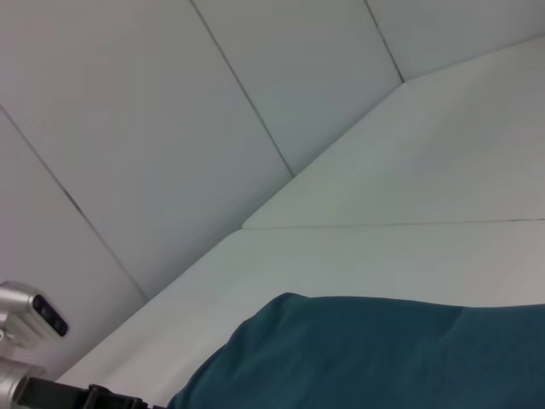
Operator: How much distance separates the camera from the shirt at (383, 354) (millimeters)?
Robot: 442mm.
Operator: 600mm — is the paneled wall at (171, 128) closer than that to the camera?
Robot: No.
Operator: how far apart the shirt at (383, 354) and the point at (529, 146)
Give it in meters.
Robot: 0.360m.
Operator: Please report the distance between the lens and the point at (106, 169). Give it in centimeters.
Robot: 96.5cm.
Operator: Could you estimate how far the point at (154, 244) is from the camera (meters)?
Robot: 1.023m.
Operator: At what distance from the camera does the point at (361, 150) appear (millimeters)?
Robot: 1026mm.
